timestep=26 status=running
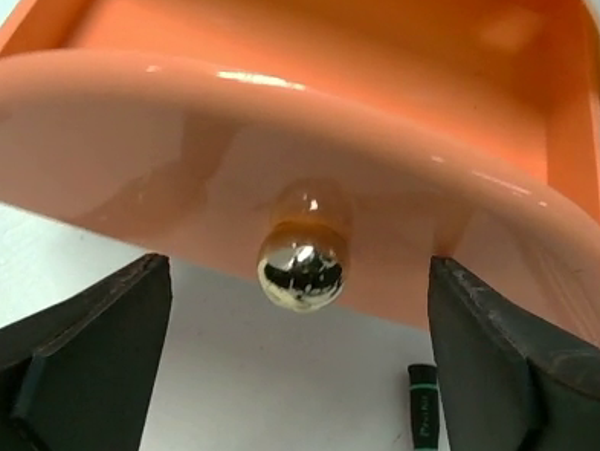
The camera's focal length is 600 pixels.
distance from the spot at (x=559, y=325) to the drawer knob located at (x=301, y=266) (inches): 3.0
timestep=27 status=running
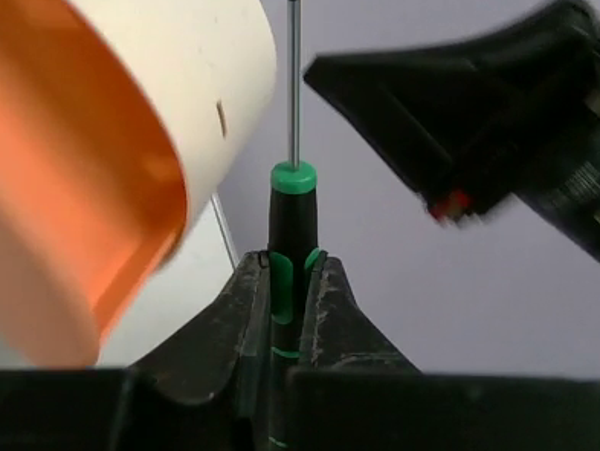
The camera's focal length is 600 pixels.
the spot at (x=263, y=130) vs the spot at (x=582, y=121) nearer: spot at (x=582, y=121)
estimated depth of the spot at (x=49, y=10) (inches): 13.2
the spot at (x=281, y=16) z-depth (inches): 26.8
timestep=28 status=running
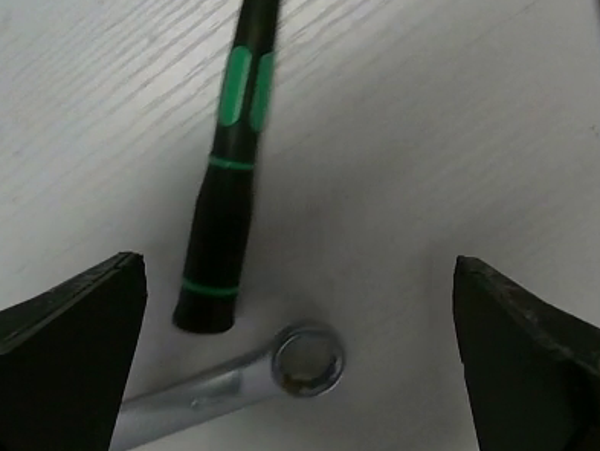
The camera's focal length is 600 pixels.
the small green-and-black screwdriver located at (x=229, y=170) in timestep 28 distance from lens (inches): 6.4
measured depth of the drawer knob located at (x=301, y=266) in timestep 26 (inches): 5.6
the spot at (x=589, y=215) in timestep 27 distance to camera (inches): 10.0
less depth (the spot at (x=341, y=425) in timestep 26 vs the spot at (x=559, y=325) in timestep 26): spot at (x=559, y=325) in timestep 26
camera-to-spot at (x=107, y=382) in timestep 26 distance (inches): 4.3
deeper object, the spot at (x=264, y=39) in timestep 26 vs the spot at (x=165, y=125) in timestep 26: spot at (x=264, y=39) in timestep 26
